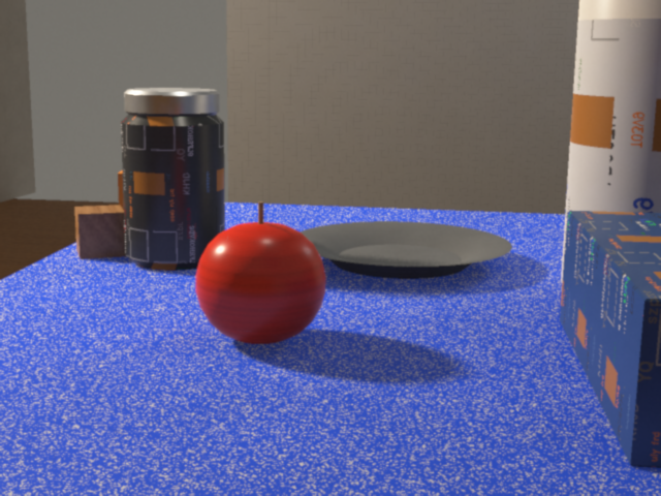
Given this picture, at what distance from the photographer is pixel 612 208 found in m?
0.518

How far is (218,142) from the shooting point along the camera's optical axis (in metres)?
0.582

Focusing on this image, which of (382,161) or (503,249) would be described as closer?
(503,249)

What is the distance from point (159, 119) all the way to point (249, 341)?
7.50 inches

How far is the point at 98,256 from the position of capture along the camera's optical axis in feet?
2.015

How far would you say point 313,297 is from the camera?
1.396ft

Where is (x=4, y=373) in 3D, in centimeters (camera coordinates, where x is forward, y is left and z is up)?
(39.7, 13.9, -5.4)

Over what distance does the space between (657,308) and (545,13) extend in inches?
32.35

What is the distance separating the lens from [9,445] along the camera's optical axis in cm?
32.6

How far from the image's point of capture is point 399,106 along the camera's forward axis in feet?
3.624

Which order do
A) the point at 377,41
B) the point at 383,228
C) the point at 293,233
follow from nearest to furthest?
the point at 293,233, the point at 383,228, the point at 377,41

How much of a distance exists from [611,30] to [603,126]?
0.052 m

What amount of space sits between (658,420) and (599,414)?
0.166 feet

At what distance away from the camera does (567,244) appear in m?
0.466

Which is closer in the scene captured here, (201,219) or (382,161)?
(201,219)

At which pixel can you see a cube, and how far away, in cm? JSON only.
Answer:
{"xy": [99, 231], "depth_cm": 61.1}

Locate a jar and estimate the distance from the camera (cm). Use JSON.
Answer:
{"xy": [171, 176], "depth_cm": 56.5}

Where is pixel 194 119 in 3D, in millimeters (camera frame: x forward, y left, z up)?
(567, 83, 78)

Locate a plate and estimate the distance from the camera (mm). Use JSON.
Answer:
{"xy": [405, 248], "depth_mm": 639}

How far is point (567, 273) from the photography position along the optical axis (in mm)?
463
